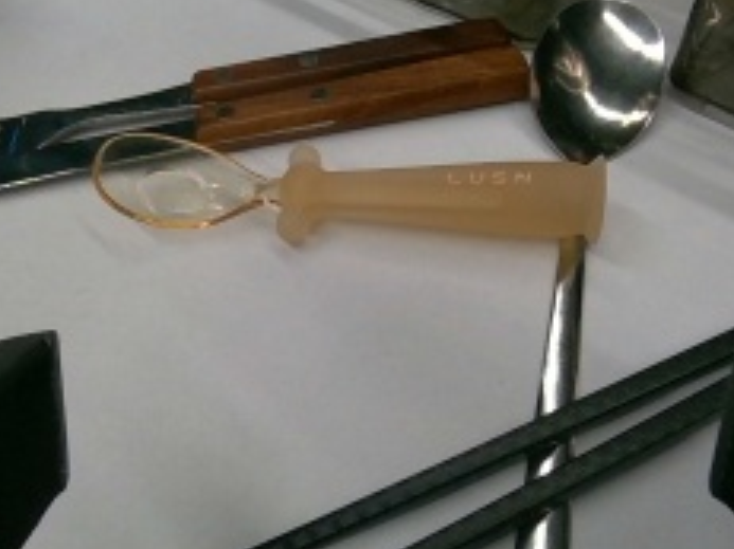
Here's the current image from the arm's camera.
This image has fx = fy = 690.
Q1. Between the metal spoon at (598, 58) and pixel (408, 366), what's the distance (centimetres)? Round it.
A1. 10 cm

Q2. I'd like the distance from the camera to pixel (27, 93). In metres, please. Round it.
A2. 0.23 m

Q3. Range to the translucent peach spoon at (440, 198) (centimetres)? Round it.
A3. 17 cm

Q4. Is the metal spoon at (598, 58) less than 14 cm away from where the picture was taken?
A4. No

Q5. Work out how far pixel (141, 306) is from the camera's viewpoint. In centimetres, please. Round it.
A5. 17 cm

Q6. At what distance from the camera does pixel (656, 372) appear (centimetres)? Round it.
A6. 15 cm

